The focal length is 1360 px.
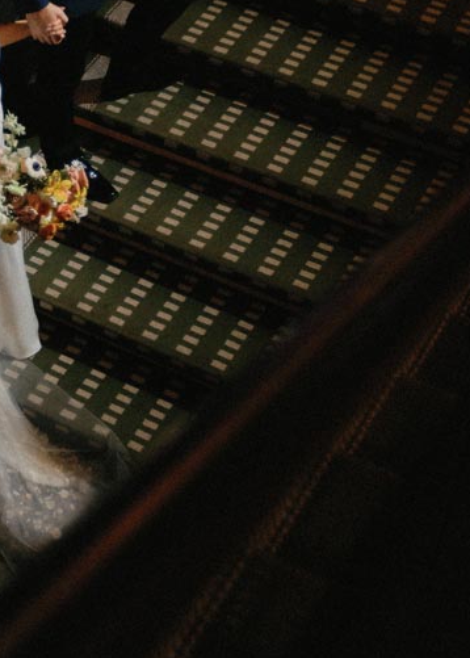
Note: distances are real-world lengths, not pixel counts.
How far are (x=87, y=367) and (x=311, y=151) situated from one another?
1.15 meters

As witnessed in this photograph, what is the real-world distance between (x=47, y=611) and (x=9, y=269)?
3598 millimetres

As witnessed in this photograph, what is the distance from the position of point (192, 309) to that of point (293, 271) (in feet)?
1.31

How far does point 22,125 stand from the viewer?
4875 millimetres

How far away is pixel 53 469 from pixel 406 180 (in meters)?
1.64

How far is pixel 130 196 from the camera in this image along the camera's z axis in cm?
505

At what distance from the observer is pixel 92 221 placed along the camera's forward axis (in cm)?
502

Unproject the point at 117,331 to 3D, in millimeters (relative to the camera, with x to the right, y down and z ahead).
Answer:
(-417, 9, 4843)

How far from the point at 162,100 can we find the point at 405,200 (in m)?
1.01

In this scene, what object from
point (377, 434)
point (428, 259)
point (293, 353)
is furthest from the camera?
point (377, 434)

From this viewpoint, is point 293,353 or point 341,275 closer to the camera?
point 293,353

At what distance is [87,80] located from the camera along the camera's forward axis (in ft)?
17.1

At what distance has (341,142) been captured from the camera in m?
5.11

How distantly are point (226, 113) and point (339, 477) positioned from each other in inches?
95.4

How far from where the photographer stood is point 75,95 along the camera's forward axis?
514cm

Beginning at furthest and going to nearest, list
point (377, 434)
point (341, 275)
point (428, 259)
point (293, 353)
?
point (341, 275) → point (377, 434) → point (428, 259) → point (293, 353)

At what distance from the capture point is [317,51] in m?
5.21

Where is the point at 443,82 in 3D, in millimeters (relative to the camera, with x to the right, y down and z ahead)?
(792, -937, 5148)

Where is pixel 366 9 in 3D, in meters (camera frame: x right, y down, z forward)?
(0.51, -1.22, 5.15)

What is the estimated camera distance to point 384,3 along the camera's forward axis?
5.18 meters

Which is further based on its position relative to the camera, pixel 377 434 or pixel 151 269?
pixel 151 269

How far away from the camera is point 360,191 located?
492 cm
